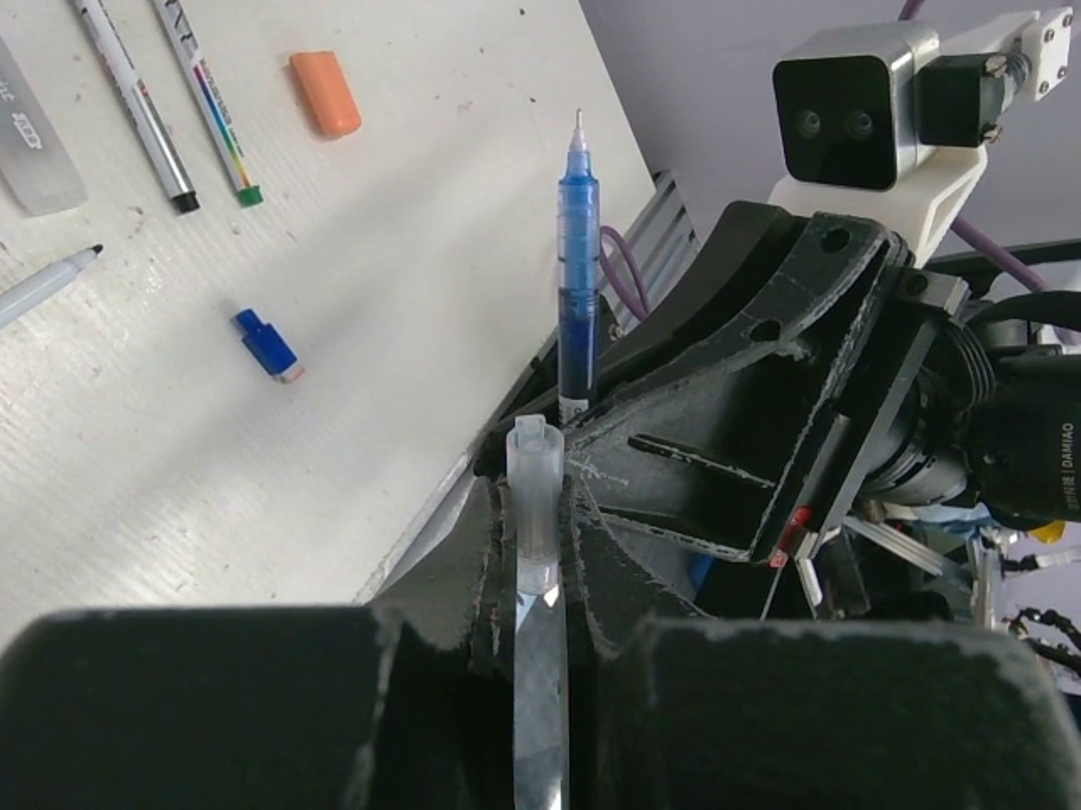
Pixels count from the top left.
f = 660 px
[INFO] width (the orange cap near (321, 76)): 23 mm
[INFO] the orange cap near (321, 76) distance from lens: 343 mm
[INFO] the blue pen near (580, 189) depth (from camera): 145 mm
